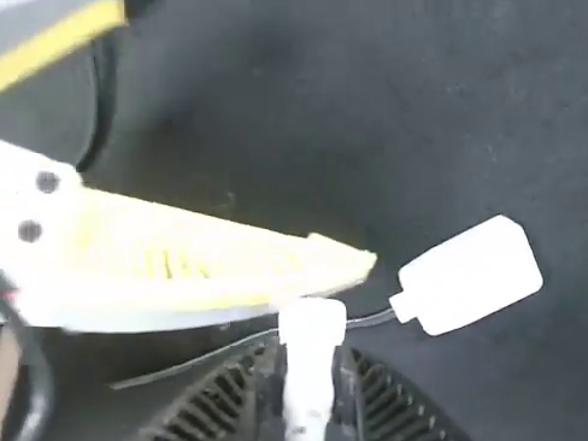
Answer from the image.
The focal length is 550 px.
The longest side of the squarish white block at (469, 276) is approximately 59 millimetres.
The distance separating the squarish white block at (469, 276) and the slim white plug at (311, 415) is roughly 108 millimetres.
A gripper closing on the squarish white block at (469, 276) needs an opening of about 33 millimetres.
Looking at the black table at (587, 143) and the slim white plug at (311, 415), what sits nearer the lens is the slim white plug.
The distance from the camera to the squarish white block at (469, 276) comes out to 212 millimetres.
